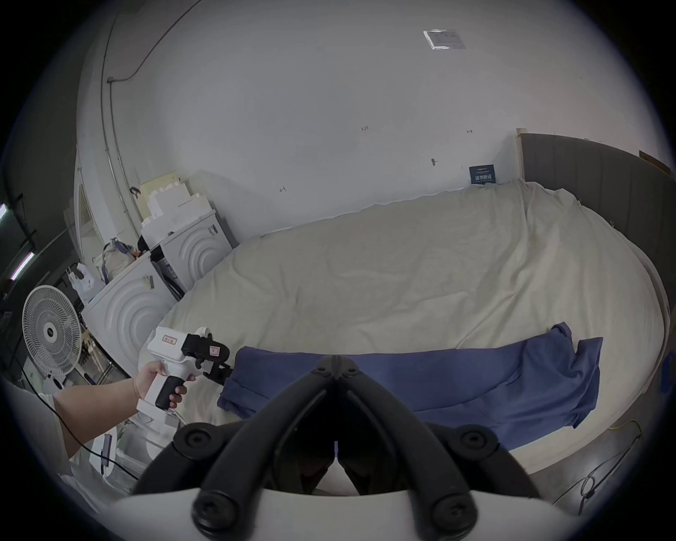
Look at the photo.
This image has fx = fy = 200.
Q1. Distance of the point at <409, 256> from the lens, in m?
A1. It's about 0.534 meters away.

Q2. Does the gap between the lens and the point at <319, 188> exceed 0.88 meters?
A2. Yes.

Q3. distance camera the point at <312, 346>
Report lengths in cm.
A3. 38.6 centimeters or so.

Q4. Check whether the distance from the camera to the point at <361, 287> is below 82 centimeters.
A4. Yes.

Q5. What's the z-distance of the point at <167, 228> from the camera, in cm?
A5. Its depth is about 97.4 centimeters.

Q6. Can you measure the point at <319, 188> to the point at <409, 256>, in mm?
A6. Looks like 895 millimeters.

